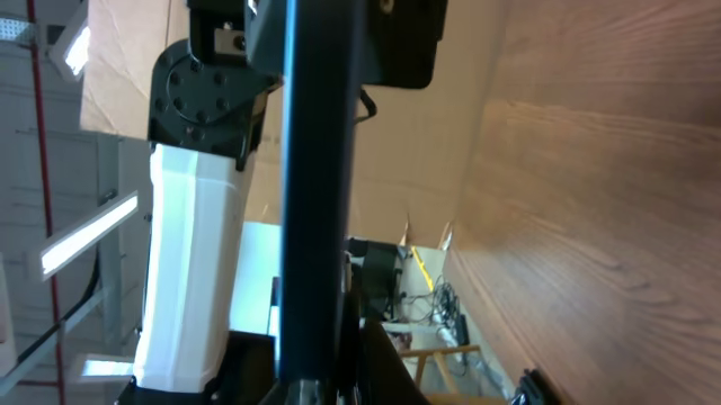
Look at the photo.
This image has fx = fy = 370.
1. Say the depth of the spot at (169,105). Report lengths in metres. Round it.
That's 0.21 metres.
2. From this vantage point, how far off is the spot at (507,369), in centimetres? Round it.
I'd say 60 centimetres.
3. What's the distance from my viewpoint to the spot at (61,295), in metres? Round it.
The spot at (61,295) sits about 3.27 metres away.
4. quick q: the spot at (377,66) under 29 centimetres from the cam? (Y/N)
Y
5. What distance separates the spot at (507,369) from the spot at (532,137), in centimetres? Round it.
Looks like 39 centimetres.
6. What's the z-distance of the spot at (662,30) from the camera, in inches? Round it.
Roughly 16 inches from the viewpoint.
